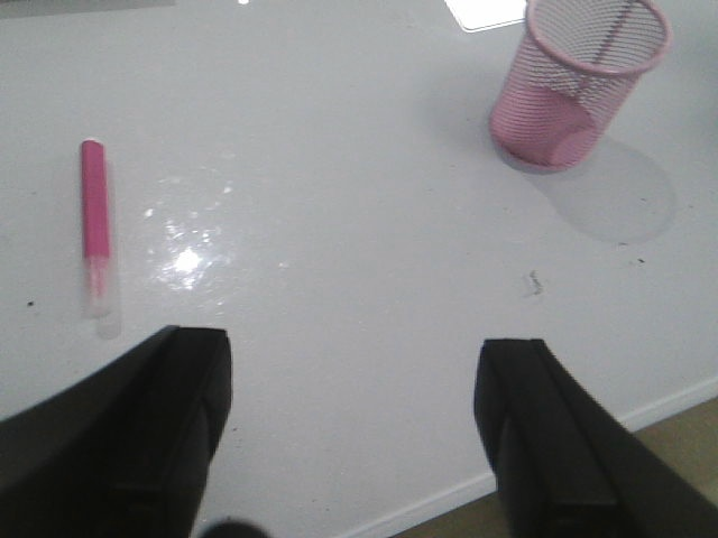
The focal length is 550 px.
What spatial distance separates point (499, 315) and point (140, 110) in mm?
302

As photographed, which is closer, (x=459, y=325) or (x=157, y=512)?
(x=157, y=512)

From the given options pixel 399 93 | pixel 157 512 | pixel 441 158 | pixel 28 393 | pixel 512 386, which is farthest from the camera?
pixel 399 93

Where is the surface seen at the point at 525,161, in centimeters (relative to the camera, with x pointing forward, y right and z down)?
(40.7, 12.2, -6.1)

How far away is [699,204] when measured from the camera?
39.5 centimetres

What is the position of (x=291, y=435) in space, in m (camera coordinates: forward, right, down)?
(0.306, -0.038, 0.106)

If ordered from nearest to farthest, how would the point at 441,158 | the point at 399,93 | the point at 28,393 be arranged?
1. the point at 28,393
2. the point at 441,158
3. the point at 399,93

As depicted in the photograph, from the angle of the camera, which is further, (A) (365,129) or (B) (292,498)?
(A) (365,129)

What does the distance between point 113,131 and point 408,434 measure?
29.8 centimetres

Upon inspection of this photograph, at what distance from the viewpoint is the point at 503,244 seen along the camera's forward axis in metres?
0.372

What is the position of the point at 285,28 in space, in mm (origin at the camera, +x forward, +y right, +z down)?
(470, -63, -183)

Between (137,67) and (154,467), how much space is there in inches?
16.89

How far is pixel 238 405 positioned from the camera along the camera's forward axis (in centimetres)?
31.2

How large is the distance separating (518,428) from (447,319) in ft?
0.854

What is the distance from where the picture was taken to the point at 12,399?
308 millimetres

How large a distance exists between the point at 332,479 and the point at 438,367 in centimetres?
8.7

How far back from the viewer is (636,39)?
0.355 metres

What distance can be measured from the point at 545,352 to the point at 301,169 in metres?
0.311

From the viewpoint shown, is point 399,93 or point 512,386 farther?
point 399,93

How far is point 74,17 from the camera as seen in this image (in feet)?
1.532

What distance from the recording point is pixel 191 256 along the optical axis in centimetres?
35.8

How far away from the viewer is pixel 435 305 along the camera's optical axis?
348 millimetres

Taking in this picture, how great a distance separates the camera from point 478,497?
0.295m
